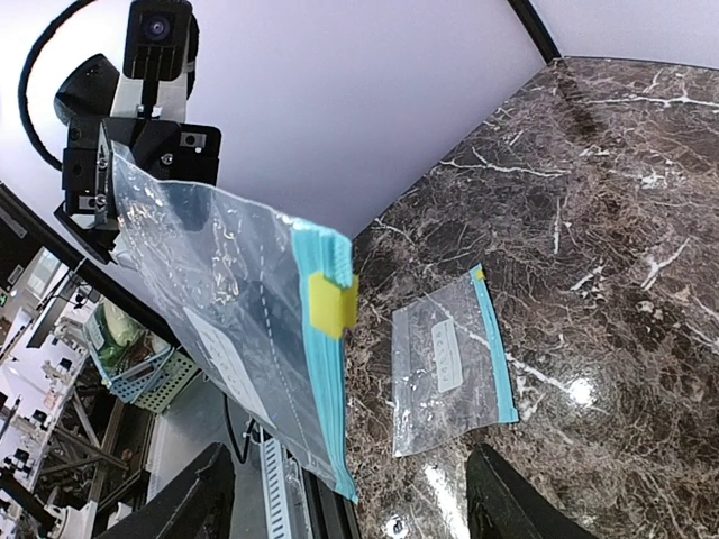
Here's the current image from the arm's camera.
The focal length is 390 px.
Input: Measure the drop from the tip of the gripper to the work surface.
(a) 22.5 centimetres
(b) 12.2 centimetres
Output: (a) 22.5 centimetres
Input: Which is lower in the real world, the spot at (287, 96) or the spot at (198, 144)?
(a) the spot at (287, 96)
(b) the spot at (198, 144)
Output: (a) the spot at (287, 96)
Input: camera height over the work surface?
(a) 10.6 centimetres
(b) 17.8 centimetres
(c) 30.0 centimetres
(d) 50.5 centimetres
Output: (c) 30.0 centimetres
